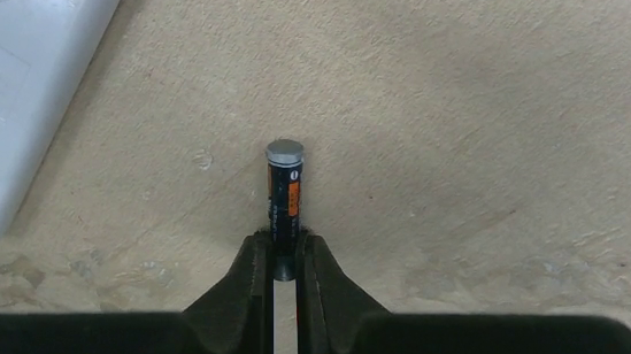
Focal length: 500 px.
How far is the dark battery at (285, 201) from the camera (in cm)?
14.4
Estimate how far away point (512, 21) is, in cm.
12.4
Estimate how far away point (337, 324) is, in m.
0.078
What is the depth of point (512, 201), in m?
0.144
